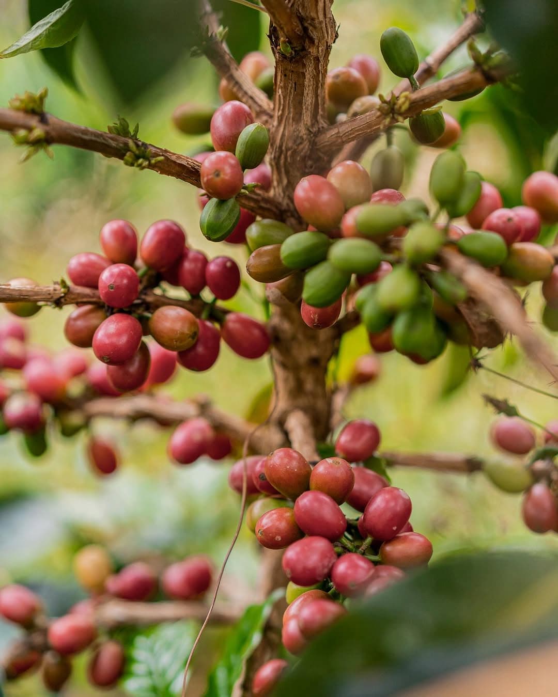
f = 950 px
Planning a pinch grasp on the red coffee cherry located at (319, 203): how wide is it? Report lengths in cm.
1.2cm
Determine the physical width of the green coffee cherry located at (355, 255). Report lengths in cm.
0.9cm
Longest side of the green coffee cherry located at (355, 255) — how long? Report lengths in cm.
1.4cm
